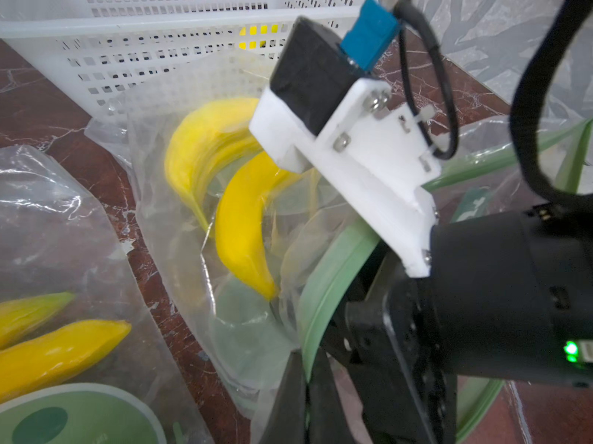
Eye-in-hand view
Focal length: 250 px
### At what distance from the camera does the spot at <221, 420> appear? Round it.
approx. 0.16m

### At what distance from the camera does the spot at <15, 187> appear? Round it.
approx. 0.18m

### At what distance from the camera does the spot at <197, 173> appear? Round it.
approx. 0.19m

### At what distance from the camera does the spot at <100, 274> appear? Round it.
approx. 0.19m

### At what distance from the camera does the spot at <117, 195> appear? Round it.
approx. 0.24m

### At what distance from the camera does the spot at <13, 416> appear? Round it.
approx. 0.13m

